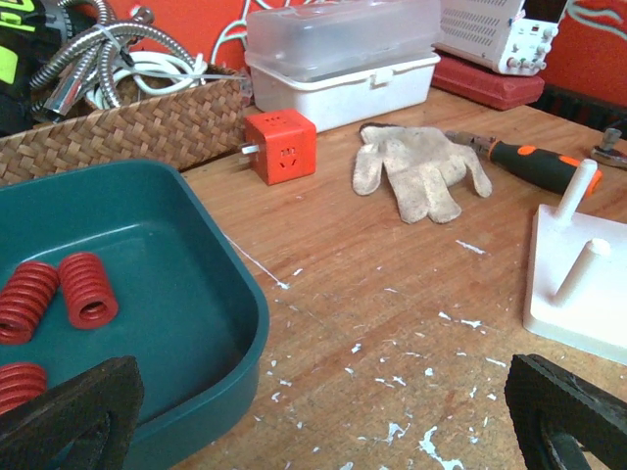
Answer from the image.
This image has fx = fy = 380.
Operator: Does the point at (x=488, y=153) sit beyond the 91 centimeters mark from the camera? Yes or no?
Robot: no
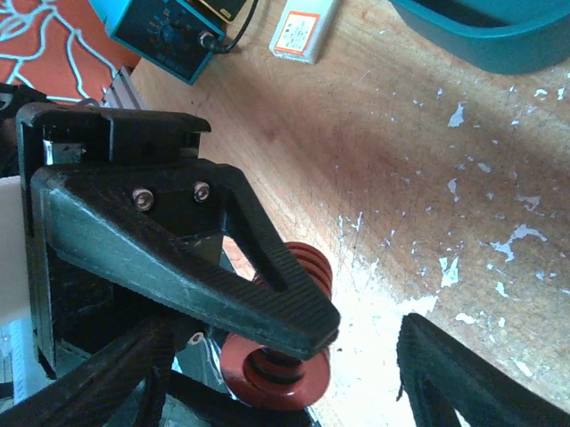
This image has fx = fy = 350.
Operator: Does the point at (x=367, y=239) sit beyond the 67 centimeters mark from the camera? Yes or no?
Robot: no
